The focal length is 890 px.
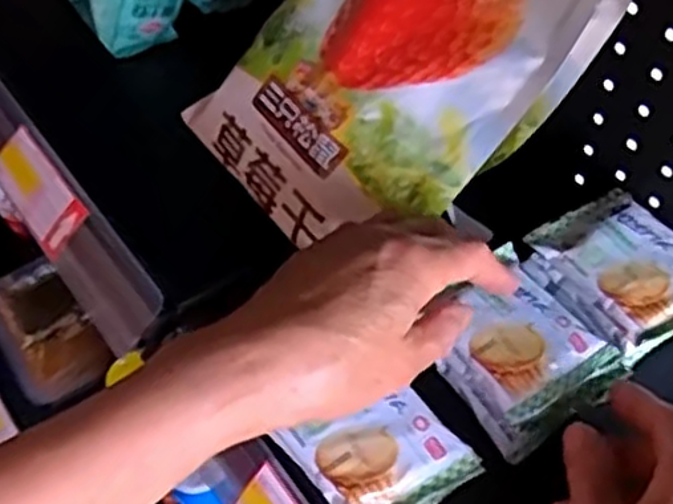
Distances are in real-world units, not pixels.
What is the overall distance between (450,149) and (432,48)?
0.177 feet

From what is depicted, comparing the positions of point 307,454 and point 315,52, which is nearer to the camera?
point 307,454

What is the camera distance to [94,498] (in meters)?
0.30

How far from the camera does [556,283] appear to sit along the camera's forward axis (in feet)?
1.59

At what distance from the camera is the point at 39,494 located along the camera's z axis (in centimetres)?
29.8

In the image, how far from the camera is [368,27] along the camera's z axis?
483 mm

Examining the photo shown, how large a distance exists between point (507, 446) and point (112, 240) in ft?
0.88

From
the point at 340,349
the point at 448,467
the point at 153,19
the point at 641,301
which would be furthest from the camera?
the point at 153,19

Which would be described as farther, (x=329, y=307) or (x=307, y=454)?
(x=307, y=454)

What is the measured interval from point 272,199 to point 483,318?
0.14m

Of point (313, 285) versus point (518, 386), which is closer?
point (313, 285)

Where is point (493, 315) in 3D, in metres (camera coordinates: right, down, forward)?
(0.078, 0.031, 0.443)

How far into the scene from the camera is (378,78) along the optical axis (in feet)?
1.55

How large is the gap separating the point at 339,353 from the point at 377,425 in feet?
0.26

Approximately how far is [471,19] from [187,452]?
0.876ft

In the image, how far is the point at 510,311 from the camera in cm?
44.6

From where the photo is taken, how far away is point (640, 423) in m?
0.40

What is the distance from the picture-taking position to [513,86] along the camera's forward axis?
44.4cm

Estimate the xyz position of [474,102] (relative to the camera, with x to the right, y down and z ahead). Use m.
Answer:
(0.071, -0.076, 0.455)

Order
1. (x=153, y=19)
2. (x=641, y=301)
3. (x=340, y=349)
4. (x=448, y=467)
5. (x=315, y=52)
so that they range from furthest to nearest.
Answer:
(x=153, y=19)
(x=315, y=52)
(x=641, y=301)
(x=448, y=467)
(x=340, y=349)

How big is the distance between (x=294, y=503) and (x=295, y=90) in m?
0.22

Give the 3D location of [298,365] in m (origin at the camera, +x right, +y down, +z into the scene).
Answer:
(-0.014, 0.043, 0.335)

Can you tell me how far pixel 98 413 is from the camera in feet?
1.04
